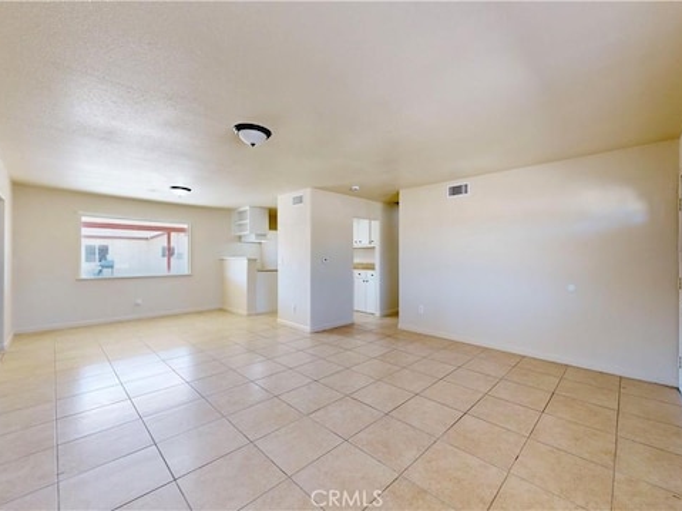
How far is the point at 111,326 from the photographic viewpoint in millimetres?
5874

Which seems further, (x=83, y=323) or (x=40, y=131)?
(x=83, y=323)

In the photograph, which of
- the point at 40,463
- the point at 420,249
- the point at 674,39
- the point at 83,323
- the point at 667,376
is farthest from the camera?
the point at 83,323

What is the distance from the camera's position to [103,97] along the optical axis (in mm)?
2319

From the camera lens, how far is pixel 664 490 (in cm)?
157

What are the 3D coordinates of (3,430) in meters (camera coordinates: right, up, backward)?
(-2.43, -1.28, -2.43)

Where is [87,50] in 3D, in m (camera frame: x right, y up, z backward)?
(-1.37, 1.12, -1.79)

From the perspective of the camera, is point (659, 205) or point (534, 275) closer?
point (659, 205)

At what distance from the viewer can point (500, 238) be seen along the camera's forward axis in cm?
404

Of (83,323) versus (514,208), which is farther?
(83,323)

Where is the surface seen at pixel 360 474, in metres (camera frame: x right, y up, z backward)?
(0.13, -1.28, -1.81)

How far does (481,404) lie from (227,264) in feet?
20.6

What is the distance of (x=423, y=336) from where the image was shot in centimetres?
478

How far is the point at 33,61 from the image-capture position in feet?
6.34

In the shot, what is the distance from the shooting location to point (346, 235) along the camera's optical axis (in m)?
5.75

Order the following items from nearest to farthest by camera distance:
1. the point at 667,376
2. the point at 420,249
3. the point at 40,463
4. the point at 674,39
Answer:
the point at 674,39 → the point at 40,463 → the point at 667,376 → the point at 420,249

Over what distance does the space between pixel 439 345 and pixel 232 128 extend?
3683 millimetres

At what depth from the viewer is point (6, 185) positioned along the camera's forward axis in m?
4.46

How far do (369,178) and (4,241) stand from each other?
4.95 metres

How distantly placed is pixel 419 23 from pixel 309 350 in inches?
146

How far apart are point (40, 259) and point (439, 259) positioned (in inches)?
259

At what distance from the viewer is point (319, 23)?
152cm

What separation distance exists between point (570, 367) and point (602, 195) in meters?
1.96
